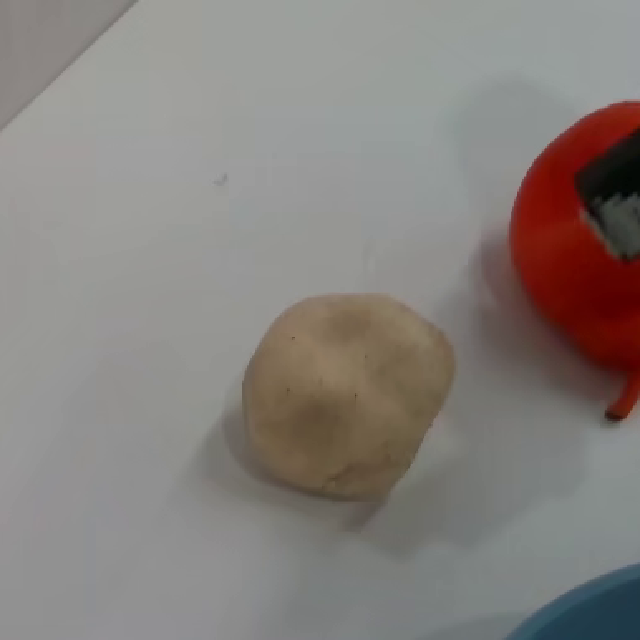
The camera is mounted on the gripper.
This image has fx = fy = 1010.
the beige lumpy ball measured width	2 inches
